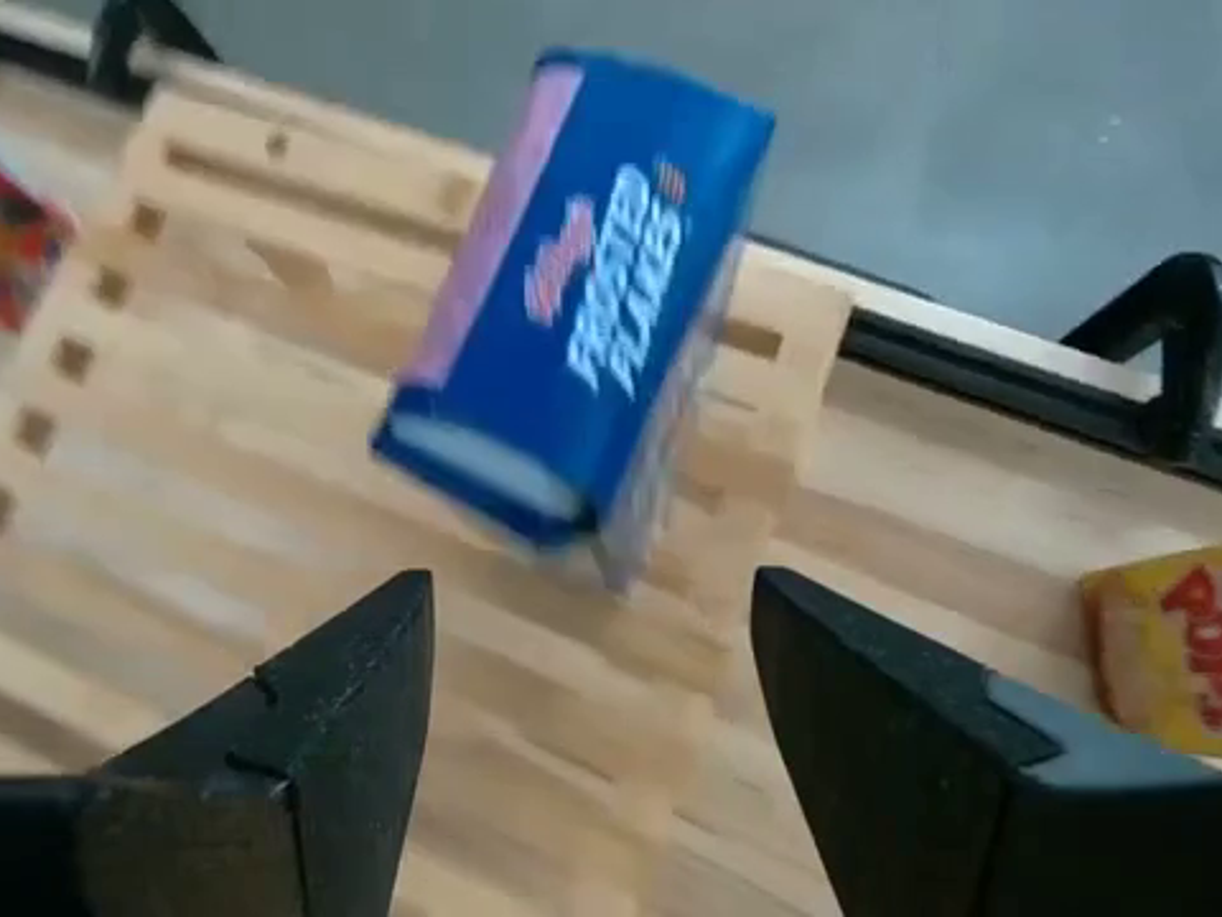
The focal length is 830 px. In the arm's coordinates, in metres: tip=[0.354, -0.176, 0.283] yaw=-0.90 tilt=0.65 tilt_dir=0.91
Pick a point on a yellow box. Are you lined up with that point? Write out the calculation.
Yellow box: pixel (1202, 615)
Where the gripper would land if it went straight down: (644, 646)
Offset right in the picture ≈ 0.195 m
Offset up in the picture ≈ 0.012 m
Picture right, in the arm's axes = (cos(yaw), sin(yaw)) = (cos(-0.90), sin(-0.90)) = (0.622, -0.783)
Picture up, in the arm's axes = (-sin(yaw), cos(yaw)) = (0.783, 0.622)
Move = offset right * picture right + offset up * picture up = 0.195 * (0.622, -0.783) + 0.012 * (0.783, 0.622) = (0.131, -0.145) m
Target = tip + move = (0.354, -0.176) + (0.131, -0.145) = (0.485, -0.321) m
Length of the move = sqrt(0.131^2 + (-0.145)^2) = 0.195 m
Lined up (within 0.02 m)? 0.195 >= 0.02, so no
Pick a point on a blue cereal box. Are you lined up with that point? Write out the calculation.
Blue cereal box: pixel (546, 385)
Where the gripper would land if it went straight down: (644, 646)
Offset right in the picture ≈ -0.007 m
Offset up in the picture ≈ 0.028 m
Picture right, in the arm's axes = (cos(yaw), sin(yaw)) = (cos(-0.90), sin(-0.90)) = (0.622, -0.783)
Picture up, in the arm's axes = (-sin(yaw), cos(yaw)) = (0.783, 0.622)
Move = offset right * picture right + offset up * picture up = -0.007 * (0.622, -0.783) + 0.028 * (0.783, 0.622) = (0.018, 0.023) m
Target = tip + move = (0.354, -0.176) + (0.018, 0.023) = (0.372, -0.153) m
Length of the move = sqrt(0.018^2 + 0.023^2) = 0.029 m
Lined up (within 0.02 m)? 0.029 >= 0.02, so no
